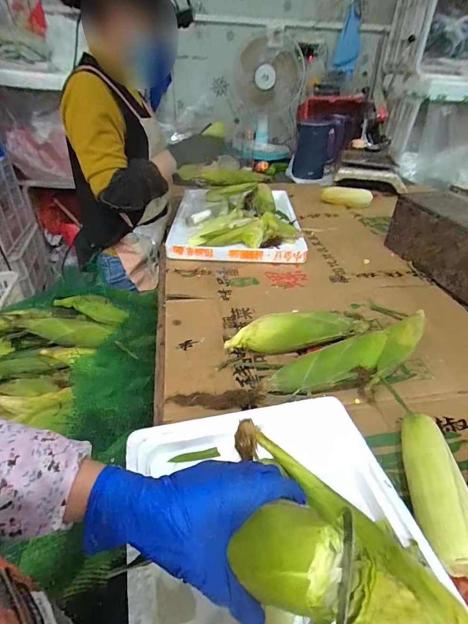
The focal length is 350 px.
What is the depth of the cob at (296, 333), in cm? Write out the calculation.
Edges: (224, 343), (369, 324)
Actual size ≈ 27.5 cm
Apparent size = √((369 - 224)² + (343 - 324)²) = 146 px
Distance = focal length × actual size / apparent size = 350 × 27.5 / 146 = 65.9 cm
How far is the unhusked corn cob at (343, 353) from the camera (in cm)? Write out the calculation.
Edges: (261, 389), (425, 326)
Actual size ≈ 29.6 cm
Apparent size = √((425 - 261)² + (389 - 326)²) = 176 px
Distance = focal length × actual size / apparent size = 350 × 29.6 / 176 = 58.9 cm
